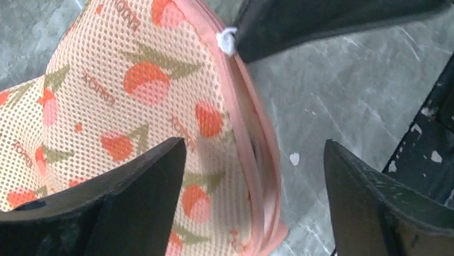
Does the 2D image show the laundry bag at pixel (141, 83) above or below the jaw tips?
Above.
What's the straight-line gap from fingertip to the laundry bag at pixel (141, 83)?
2.5 in.
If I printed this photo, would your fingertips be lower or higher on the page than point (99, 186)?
Higher.
